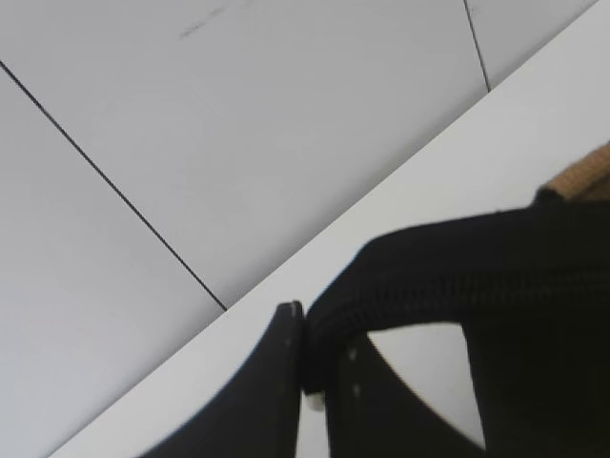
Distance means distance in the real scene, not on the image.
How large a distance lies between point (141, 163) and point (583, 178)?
372 millimetres

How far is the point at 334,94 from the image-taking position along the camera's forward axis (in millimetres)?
510

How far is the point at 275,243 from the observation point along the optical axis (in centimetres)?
52.9

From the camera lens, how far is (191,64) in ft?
1.409

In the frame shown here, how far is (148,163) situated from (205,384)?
0.678 feet

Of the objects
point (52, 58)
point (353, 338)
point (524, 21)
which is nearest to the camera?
point (353, 338)

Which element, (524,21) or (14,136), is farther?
(524,21)

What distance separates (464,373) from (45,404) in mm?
393

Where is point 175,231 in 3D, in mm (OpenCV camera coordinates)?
(-134, 16, 476)

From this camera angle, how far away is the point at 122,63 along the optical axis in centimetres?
40.2

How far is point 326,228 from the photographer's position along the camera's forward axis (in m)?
0.505

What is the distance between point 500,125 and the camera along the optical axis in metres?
0.508

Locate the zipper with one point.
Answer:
[457, 277]

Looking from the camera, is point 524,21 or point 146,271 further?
point 524,21

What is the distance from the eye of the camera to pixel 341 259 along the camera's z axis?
1.493ft

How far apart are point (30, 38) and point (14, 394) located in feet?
1.056

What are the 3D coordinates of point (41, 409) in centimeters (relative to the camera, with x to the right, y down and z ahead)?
(-25.7, 18.7, 45.5)

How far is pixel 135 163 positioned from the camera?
0.436 m
